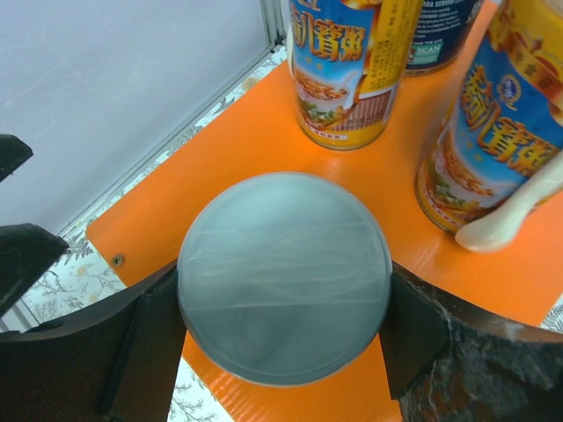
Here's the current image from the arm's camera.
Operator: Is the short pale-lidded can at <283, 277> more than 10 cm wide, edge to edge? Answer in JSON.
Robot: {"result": false}
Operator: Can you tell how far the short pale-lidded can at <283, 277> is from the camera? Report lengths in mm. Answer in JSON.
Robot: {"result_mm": 111}
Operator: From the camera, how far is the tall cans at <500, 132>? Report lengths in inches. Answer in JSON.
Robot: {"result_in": 5}
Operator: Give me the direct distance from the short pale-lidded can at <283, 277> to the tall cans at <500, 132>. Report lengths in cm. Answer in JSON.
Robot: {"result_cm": 9}
